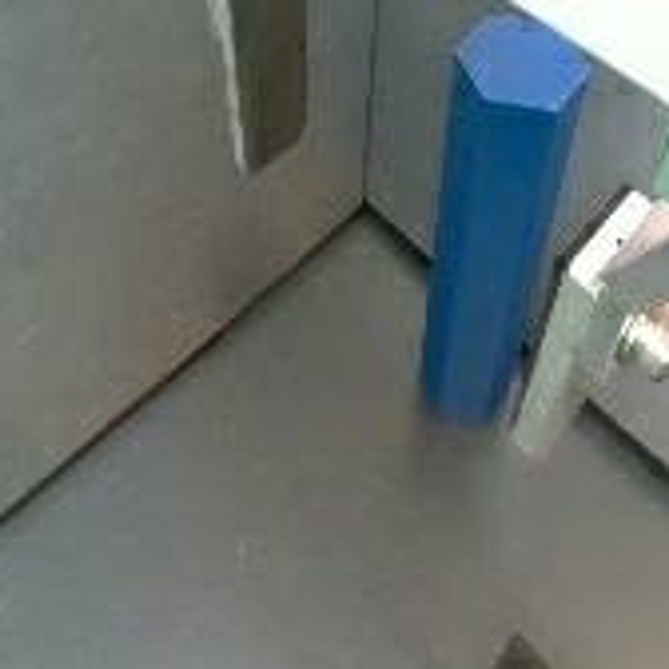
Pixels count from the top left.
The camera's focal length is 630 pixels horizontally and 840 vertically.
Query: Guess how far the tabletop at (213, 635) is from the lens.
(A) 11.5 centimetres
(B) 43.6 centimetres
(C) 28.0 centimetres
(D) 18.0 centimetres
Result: (C) 28.0 centimetres
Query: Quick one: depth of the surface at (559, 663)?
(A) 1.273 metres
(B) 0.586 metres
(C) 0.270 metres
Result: (C) 0.270 metres
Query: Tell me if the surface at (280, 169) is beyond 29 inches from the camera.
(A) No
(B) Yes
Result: (A) No
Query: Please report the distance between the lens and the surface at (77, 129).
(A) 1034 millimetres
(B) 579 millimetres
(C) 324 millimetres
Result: (C) 324 millimetres
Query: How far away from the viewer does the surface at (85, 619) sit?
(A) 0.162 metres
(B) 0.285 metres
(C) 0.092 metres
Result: (B) 0.285 metres
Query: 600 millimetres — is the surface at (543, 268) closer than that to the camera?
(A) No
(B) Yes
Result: (B) Yes
